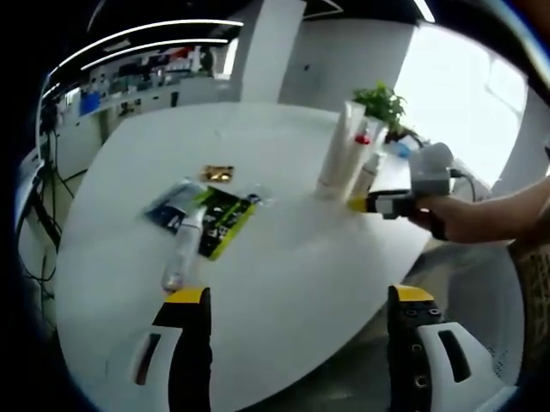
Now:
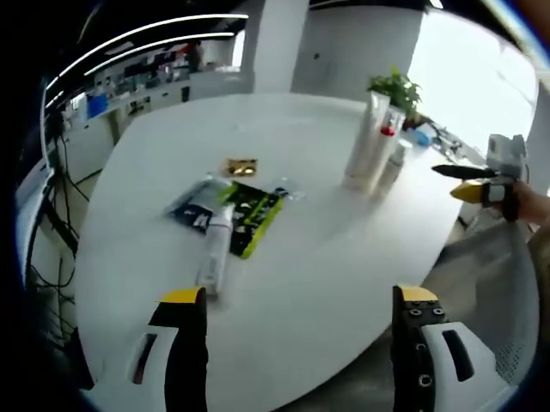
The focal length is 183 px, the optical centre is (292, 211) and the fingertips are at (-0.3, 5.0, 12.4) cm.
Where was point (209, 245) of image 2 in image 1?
[178, 245]
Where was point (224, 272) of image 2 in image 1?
[191, 271]
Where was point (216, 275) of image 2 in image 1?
[183, 273]
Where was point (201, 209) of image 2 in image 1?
[176, 210]
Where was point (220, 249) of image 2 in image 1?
[189, 249]
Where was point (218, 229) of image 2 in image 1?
[188, 230]
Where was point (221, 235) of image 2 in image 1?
[190, 236]
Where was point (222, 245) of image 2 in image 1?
[190, 245]
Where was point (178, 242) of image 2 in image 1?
[151, 242]
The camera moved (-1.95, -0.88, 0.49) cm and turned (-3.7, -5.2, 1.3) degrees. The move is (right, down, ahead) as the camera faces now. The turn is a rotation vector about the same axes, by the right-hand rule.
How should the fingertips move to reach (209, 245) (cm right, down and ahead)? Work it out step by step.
Same point in image 1: (178, 245)
Lens distortion: too large to triangulate
Depth ≈ 17.8 cm
Right of the camera ≈ -8.9 cm
Down from the camera ≈ 3.7 cm
Offset = (right, down, depth) - fingertips = (-8.9, 3.7, 17.8) - (-0.3, 5.0, 12.4) = (-8.6, -1.3, 5.4) cm
Between the fingers? no
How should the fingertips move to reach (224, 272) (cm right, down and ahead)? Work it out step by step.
Same point in image 1: (191, 271)
Lens distortion: too large to triangulate
Depth ≈ 19.1 cm
Right of the camera ≈ -7.8 cm
Down from the camera ≈ 7.1 cm
Offset = (right, down, depth) - fingertips = (-7.8, 7.1, 19.1) - (-0.3, 5.0, 12.4) = (-7.5, 2.1, 6.7) cm
Between the fingers? no
